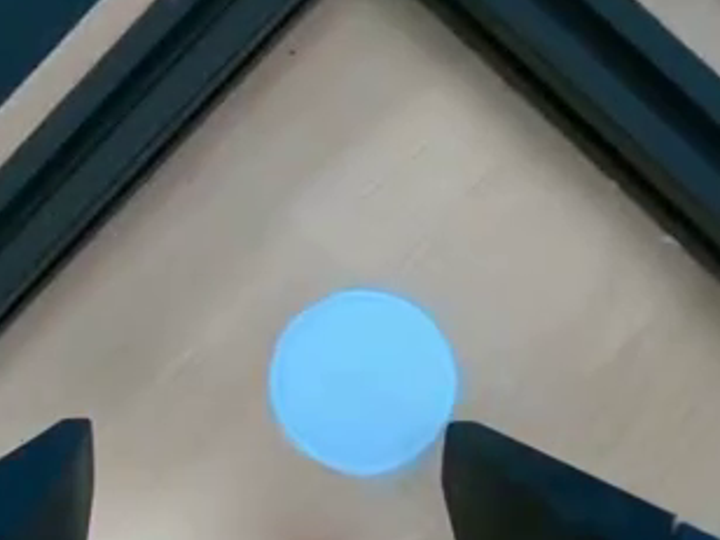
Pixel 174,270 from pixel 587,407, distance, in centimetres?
About 9.4 centimetres.
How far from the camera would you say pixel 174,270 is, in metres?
Estimated at 0.165 metres.
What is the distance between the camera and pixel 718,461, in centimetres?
About 17.5 centimetres.
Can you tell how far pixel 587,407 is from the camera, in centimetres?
Somewhere near 17.2 centimetres.
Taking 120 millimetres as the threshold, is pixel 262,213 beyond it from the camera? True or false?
true
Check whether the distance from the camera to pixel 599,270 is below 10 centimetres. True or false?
false
